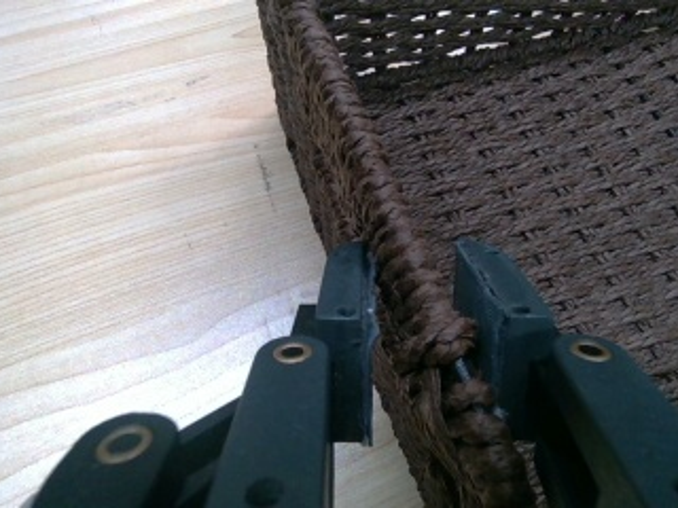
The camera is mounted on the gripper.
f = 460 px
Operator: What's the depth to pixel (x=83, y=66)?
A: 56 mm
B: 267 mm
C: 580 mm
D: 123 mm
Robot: B: 267 mm
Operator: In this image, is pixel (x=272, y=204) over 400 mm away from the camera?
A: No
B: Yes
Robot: A: No
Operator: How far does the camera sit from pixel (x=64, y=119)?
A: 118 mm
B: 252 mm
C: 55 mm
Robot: B: 252 mm
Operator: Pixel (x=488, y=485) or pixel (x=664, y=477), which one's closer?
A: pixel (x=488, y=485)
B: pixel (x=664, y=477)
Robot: B: pixel (x=664, y=477)
